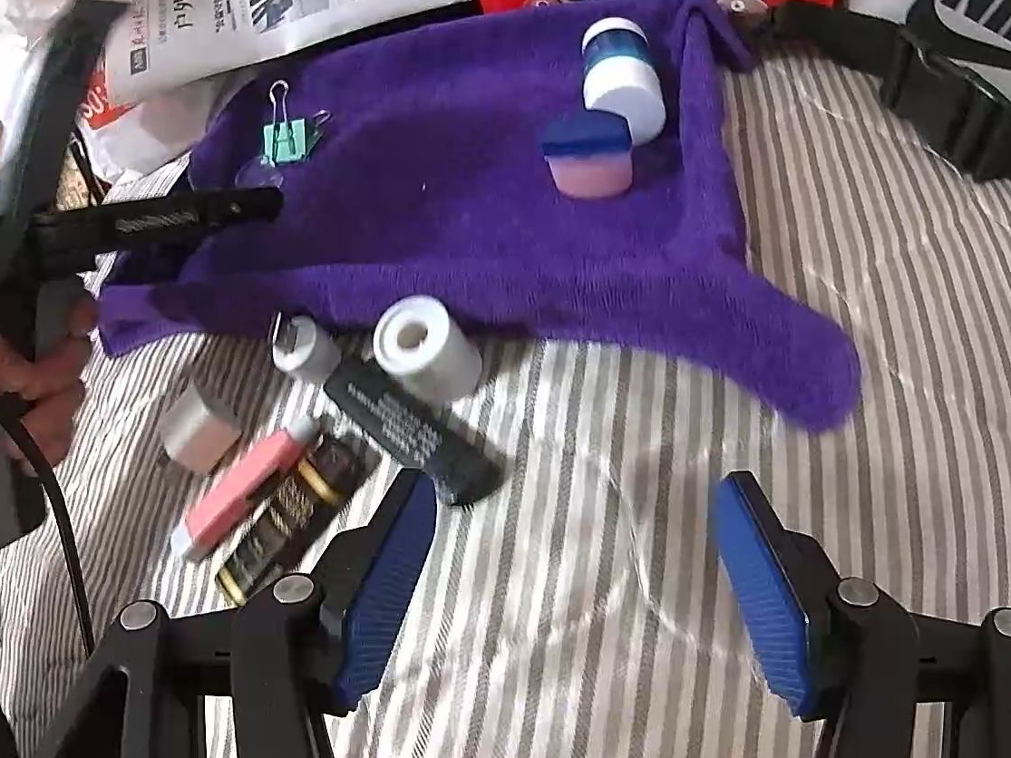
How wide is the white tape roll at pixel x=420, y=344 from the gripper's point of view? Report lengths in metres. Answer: About 0.027 metres
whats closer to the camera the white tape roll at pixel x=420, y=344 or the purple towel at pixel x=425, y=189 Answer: The white tape roll
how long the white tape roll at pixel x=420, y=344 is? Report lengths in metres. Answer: About 0.040 metres
